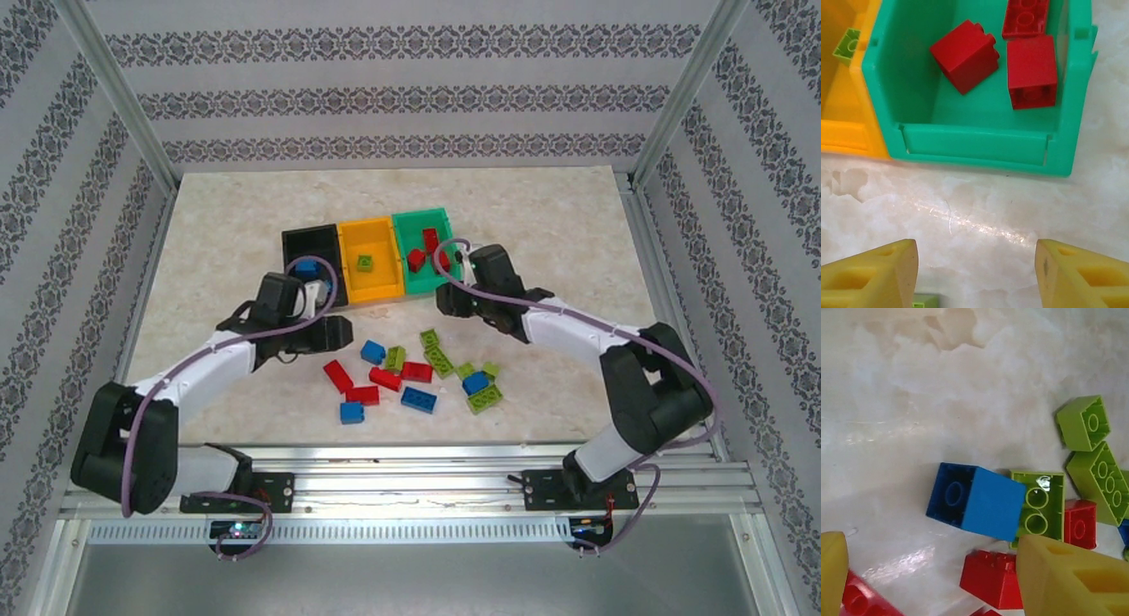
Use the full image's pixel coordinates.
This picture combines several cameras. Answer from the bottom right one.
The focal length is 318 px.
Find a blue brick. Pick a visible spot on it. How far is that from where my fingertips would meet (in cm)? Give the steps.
Where the fingertips would meet: at (932, 549), depth ≈ 9.4 cm
Blue brick: at (975, 499), depth ≈ 15.6 cm
Forward = object depth − fingertip depth = 15.6 − 9.4 = 6.2 cm
Right of the fingertips ≈ 2.2 cm
Down from the fingertips ≈ -0.2 cm
Total distance = √(forward² + right² + down²) = √(6.2² + 2.2² + (-0.2)²) = 6.6 cm
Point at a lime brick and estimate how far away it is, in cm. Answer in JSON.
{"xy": [1038, 502], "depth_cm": 19.5}
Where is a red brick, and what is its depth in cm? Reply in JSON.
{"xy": [993, 577], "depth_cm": 17.1}
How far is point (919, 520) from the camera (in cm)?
17.4
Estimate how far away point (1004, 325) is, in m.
0.21
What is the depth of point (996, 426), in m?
0.21
